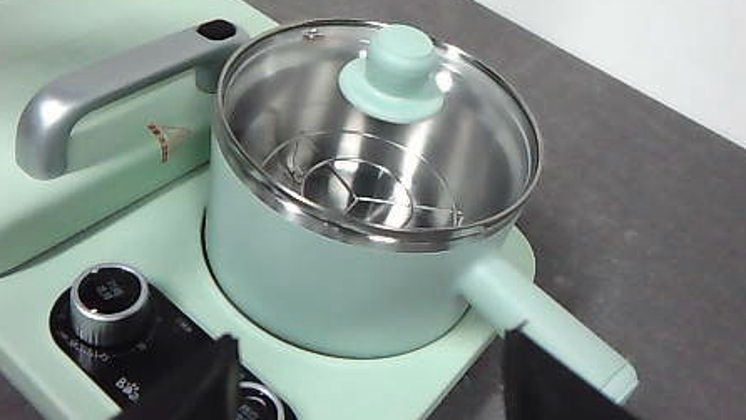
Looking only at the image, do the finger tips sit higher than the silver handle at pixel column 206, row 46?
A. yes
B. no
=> B
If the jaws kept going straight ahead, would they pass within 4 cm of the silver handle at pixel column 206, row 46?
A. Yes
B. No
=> B
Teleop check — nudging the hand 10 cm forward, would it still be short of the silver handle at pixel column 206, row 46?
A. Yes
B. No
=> A
